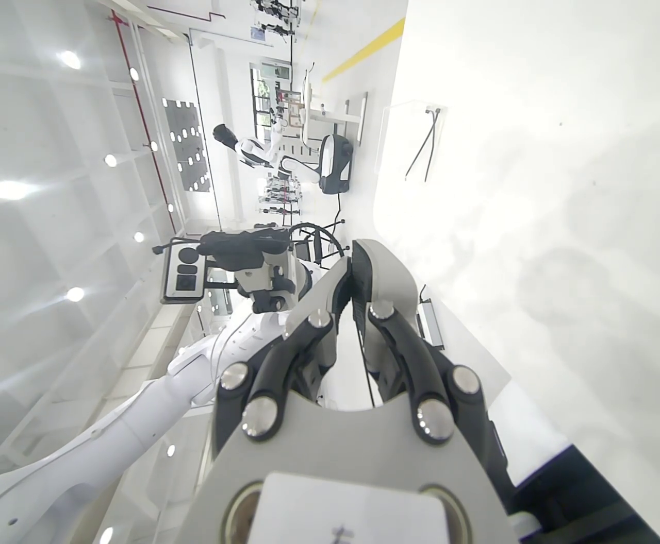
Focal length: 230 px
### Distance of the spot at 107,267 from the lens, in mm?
I'd estimate 4334 mm.

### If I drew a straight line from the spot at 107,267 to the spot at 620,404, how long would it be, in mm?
Looks like 6323 mm.

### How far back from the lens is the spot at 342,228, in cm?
That's 312 cm.

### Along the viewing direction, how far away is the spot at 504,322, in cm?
Approximately 20 cm.

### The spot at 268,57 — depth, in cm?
549 cm.

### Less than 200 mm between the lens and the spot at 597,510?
nope

